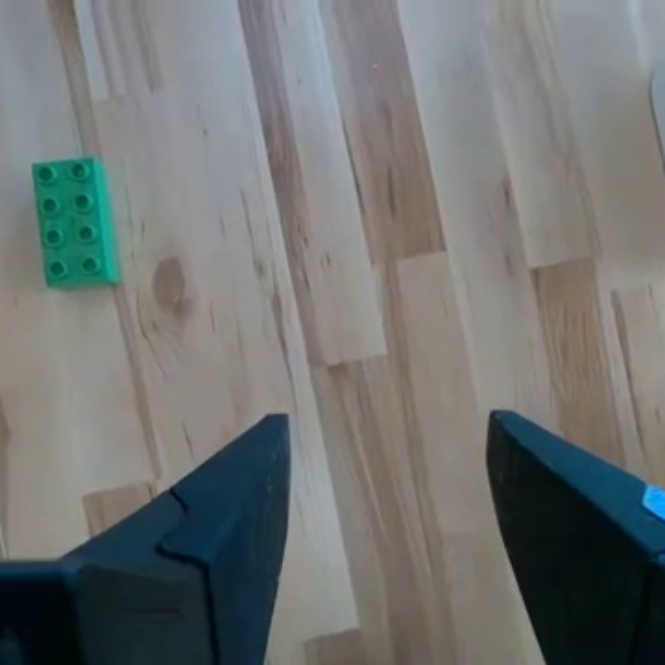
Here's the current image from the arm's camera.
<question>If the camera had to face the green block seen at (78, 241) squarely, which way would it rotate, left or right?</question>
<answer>Left</answer>
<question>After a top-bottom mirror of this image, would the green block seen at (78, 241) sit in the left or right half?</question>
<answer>Left</answer>
